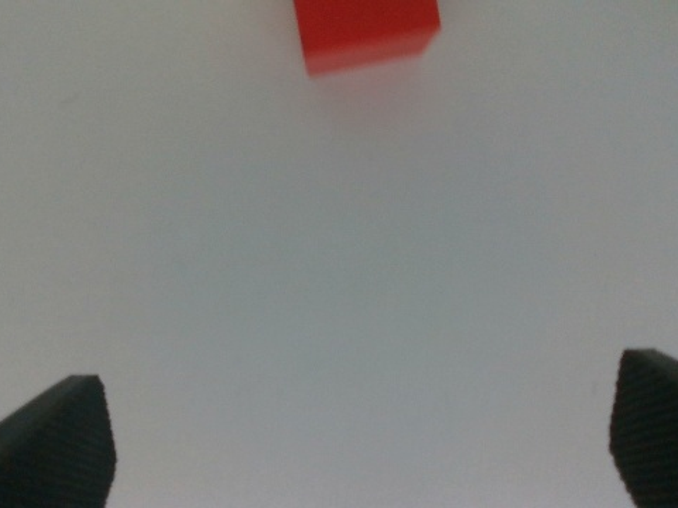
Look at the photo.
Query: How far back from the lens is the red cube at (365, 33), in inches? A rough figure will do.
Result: 9
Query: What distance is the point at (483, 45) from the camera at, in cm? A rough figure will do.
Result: 28
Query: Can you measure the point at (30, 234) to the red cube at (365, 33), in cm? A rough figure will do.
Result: 17
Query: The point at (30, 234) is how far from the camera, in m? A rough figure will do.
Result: 0.28
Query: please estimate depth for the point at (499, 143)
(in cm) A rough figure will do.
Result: 28
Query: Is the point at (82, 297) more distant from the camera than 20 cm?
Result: yes
